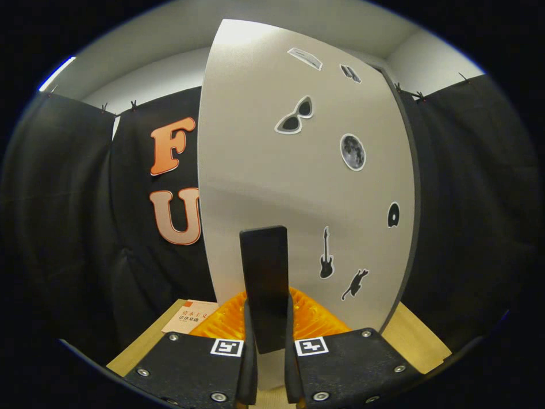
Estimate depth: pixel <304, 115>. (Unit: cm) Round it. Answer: It's roughly 17 cm from the lens.
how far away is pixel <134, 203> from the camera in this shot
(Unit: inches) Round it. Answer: About 27 in.
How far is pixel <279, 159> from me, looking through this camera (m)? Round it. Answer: The camera is 0.16 m from pixel <279, 159>.
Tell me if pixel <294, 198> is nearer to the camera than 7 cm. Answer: No.
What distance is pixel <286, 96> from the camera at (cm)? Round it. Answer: Estimated at 16 cm.
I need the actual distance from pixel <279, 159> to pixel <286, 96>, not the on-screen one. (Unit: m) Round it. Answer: About 0.08 m, straight-line.
